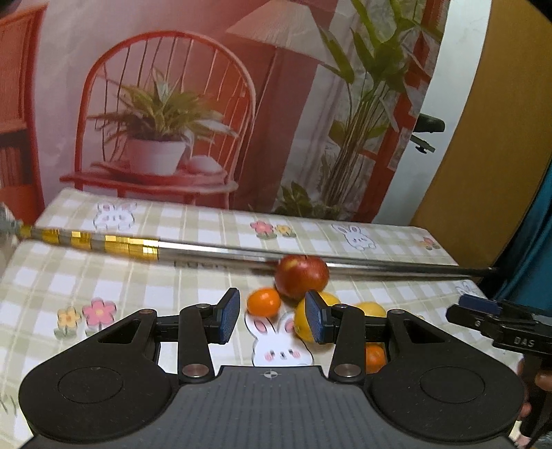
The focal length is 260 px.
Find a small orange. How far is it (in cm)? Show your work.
Pixel: (263, 303)
Endpoints: (247, 302), (281, 302)
Size in the image = 281 - 247 = 34 px
Real size ~ 3.9 cm
Depth = focal length * real size / size in the image = 260 * 3.9 / 34 = 29.8 cm
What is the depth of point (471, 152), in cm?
52.7
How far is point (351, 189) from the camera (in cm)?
75.5
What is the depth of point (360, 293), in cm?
37.9
